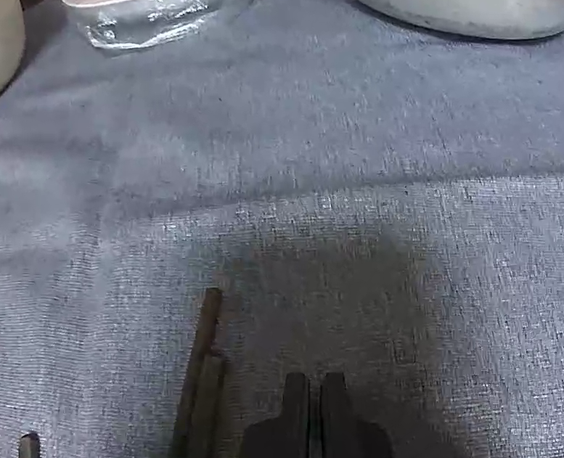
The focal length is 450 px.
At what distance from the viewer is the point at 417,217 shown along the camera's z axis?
15.7 centimetres

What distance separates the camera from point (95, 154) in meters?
0.204

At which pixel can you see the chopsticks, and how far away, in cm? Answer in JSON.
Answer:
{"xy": [199, 388], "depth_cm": 12.9}

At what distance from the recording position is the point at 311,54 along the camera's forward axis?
23.0 centimetres

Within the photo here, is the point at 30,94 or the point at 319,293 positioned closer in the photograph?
the point at 319,293

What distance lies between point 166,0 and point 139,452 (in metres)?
0.251

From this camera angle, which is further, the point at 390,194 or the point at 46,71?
the point at 46,71

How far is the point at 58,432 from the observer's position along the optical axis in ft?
0.408

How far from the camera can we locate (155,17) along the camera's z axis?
0.256 meters

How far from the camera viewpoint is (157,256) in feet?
0.528

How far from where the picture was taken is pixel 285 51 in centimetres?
23.5

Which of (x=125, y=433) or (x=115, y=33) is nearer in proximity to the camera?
(x=125, y=433)

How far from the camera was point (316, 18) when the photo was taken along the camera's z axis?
0.257 m

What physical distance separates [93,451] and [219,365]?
2.01 inches

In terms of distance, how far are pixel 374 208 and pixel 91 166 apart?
132mm

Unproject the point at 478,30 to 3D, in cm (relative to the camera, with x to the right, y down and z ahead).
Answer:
(10.7, -11.4, 21.6)

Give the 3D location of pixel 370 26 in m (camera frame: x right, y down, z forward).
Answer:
(0.051, -0.122, 0.245)

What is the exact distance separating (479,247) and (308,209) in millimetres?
64
